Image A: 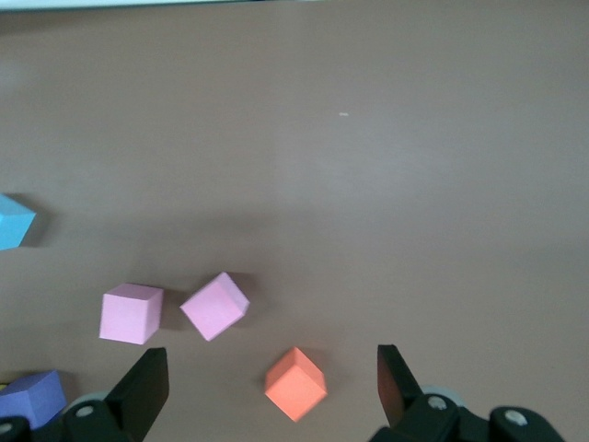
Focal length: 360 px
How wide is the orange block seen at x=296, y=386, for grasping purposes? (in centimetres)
8.4 centimetres
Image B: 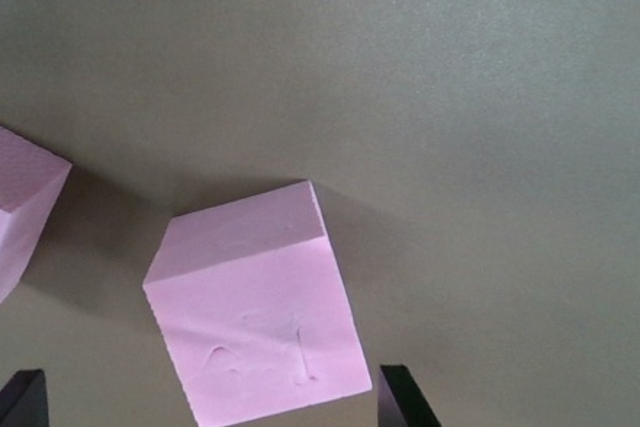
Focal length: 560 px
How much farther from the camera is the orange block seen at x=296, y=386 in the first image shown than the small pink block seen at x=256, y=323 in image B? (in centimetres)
30.3 centimetres
